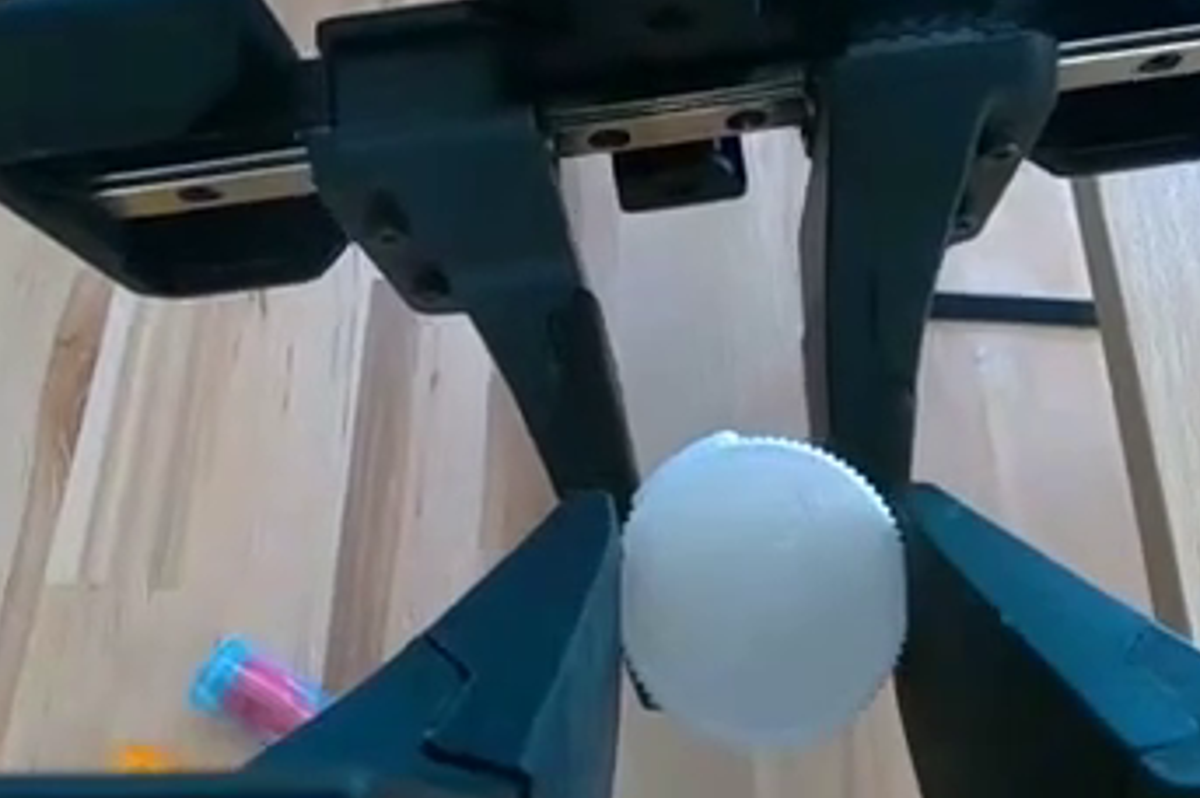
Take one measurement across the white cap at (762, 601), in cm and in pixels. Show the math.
Real size ≈ 2.7 cm
Edge pixels: (762, 435), (762, 750)
Size in pixels = 750 − 435 = 315 px
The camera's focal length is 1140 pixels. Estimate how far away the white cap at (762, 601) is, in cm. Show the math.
Distance = focal length × real size ÷ size in pixels = 1140 × 2.7 ÷ 315 = 9.8 cm
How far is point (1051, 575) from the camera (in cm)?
8.5
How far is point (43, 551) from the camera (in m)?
0.35
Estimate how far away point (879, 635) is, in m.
0.10
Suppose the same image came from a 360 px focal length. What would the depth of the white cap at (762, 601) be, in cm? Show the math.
Distance = focal length × real size ÷ size in pixels = 360 × 2.7 ÷ 315 = 3.1 cm
